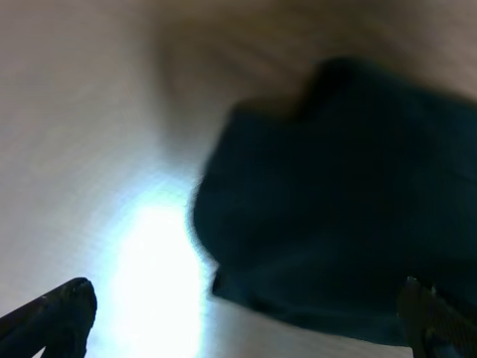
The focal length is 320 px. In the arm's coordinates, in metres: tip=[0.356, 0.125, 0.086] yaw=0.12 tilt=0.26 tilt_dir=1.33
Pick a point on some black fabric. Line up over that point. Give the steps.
Black fabric: pixel (392, 188)
Going straight down, the gripper lands at: (231, 201)
Error right in the image ≈ 0.099 m
Error up in the image ≈ 0.007 m
Image right, in the arm's axes = (cos(yaw), sin(yaw)) = (cos(0.12), sin(0.12)) = (0.993, 0.120)
Image up, in the arm's axes = (-sin(yaw), cos(yaw)) = (-0.120, 0.993)
Move = error right × image right + error up × image up = 0.099 × (0.993, 0.120) + 0.007 × (-0.120, 0.993) = (0.097, 0.019) m
Target = tip + move = (0.356, 0.125) + (0.097, 0.019) = (0.453, 0.144) m
Length of the move = √(0.097² + 0.019²) = 0.099 m
Already lined up (within 0.02 m)? 0.099 ≥ 0.02, so no
